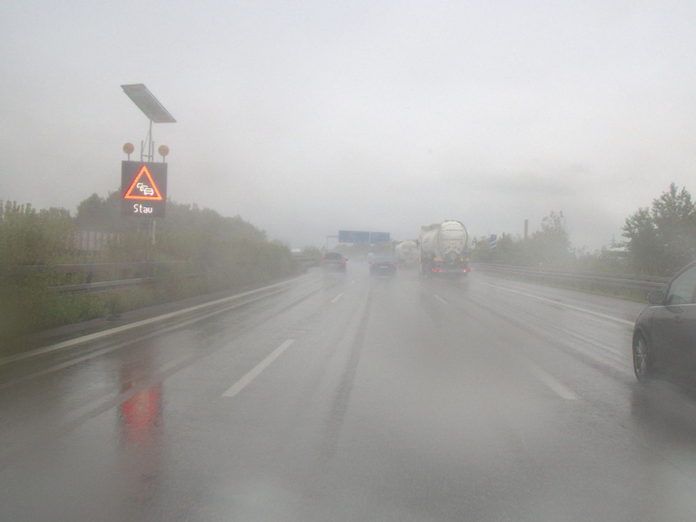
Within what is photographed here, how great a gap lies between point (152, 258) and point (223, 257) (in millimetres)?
8853

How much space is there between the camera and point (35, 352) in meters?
12.8

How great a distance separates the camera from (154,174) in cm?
2703

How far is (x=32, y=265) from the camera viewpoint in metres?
16.8

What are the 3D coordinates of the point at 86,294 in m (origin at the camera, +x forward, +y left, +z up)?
(17.80, 5.50, -0.67)

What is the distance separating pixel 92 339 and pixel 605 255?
43.9 meters

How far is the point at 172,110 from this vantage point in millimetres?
26874

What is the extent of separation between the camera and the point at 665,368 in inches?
351

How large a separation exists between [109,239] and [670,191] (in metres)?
32.8

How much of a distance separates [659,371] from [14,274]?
35.8 ft

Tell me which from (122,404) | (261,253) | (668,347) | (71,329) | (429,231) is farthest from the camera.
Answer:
(429,231)

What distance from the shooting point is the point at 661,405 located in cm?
817

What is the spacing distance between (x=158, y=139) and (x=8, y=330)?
13.8m

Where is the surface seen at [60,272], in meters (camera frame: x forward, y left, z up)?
(17.44, 5.93, -0.22)

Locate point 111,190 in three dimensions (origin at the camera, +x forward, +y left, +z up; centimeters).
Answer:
(2695, 758, 216)

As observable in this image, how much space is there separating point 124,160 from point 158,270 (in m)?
4.26

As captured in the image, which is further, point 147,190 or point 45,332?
point 147,190

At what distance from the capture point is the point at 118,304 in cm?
1985

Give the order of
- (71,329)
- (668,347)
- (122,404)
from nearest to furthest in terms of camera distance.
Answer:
(668,347) → (71,329) → (122,404)

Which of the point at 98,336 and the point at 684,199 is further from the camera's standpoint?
the point at 684,199

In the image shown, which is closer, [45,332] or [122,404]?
[45,332]

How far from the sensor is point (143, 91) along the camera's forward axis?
87.8 ft

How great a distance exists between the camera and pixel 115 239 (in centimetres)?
2304
